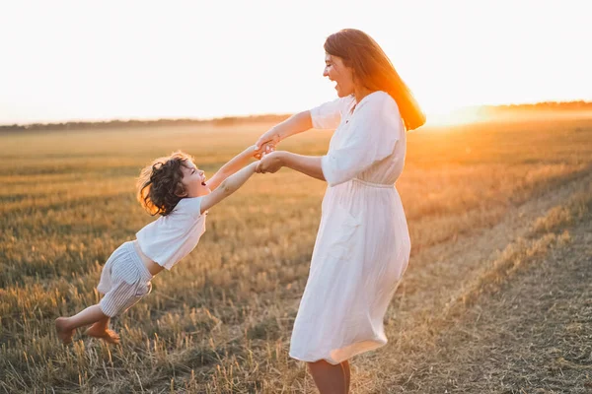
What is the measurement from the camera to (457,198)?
12312 mm

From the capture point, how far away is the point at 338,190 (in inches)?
119

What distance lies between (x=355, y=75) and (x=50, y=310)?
4497mm

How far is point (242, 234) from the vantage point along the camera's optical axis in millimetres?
9562

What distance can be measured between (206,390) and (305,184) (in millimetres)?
14302

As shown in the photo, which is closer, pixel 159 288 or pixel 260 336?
pixel 260 336

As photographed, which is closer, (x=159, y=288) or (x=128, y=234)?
(x=159, y=288)

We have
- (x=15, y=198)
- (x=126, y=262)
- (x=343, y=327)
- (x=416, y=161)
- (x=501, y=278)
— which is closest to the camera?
(x=343, y=327)

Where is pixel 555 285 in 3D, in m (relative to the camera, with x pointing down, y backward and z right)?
(0.93, -5.59, 2.73)

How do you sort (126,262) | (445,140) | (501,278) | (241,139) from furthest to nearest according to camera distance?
(241,139) > (445,140) > (501,278) > (126,262)

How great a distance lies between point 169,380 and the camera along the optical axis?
4398 millimetres

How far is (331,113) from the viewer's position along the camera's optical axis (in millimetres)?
3539

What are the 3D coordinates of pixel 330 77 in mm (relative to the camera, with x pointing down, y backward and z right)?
(-676, -2992, 192)

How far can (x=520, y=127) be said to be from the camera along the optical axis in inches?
1796

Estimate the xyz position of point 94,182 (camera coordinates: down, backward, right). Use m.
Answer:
(-0.49, -18.03, -6.86)

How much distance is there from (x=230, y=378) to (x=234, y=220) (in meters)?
6.99

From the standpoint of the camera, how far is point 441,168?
20766 millimetres

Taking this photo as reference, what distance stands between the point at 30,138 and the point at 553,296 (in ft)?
177

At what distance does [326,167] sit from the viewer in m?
2.71

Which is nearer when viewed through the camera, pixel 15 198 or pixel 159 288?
pixel 159 288

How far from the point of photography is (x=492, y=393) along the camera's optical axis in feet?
12.6

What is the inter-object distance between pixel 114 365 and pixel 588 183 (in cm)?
1205

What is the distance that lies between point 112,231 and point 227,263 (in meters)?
3.20
